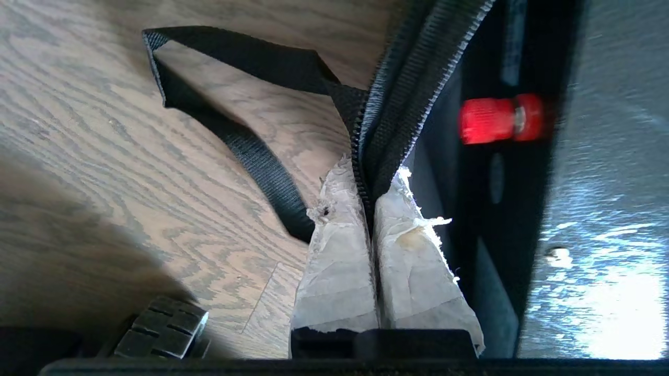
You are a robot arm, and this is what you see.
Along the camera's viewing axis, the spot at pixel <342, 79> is 23.7 centimeters out.
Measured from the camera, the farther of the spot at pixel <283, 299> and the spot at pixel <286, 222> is the spot at pixel <283, 299>.
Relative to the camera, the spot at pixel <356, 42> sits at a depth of 22.5 centimeters.
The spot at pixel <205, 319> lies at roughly 36.3 centimeters from the camera.
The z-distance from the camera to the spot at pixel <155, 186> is 29.8 centimeters.
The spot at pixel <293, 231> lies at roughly 30.4 centimeters from the camera.
